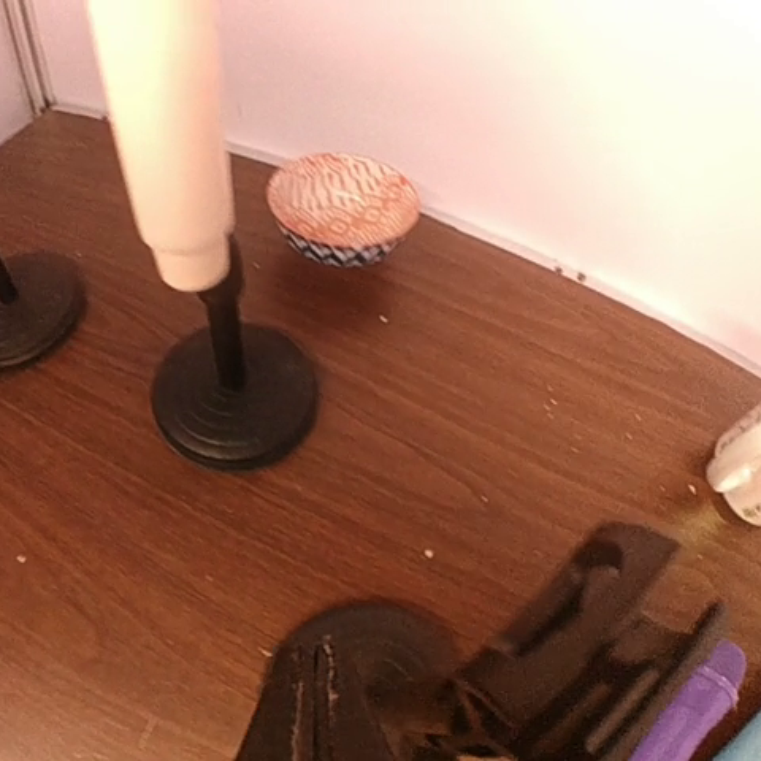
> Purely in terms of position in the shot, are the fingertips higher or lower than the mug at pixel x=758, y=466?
Lower
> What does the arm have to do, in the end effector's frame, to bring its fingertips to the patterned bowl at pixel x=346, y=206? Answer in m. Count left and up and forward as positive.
[-0.03, 0.04, 0.41]
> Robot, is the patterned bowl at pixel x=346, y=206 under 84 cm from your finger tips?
Yes
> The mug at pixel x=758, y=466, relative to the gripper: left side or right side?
right
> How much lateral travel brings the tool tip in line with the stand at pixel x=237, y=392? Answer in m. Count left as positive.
0.05
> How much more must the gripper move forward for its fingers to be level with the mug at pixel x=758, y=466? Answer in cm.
17
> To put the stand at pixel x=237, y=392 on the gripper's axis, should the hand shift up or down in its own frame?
down
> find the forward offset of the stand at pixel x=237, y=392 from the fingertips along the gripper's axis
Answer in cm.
25
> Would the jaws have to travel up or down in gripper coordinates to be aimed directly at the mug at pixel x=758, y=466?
down
